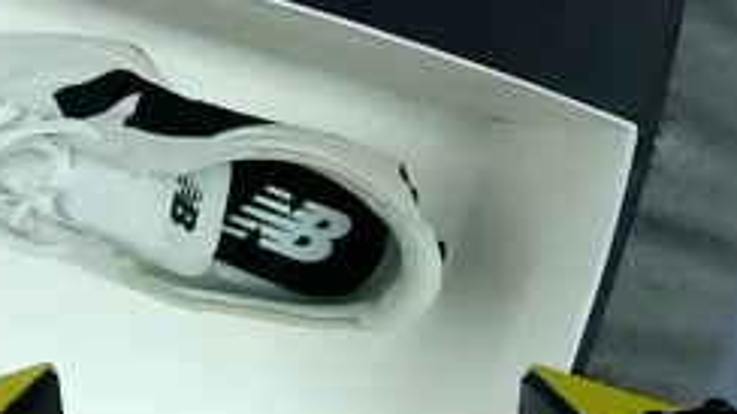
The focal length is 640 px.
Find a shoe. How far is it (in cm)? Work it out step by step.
Pixel: (46, 137)
Edges: (122, 283), (188, 98)
Size in pixels = √((188 - 122)² + (283 - 98)²) = 196 px
True size ≈ 8.5 cm
Depth = focal length · true size / size in pixels = 640 · 8.5 / 196 = 27.8 cm
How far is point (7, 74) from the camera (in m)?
0.277
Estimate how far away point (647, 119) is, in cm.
36.1
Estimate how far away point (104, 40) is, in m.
0.326
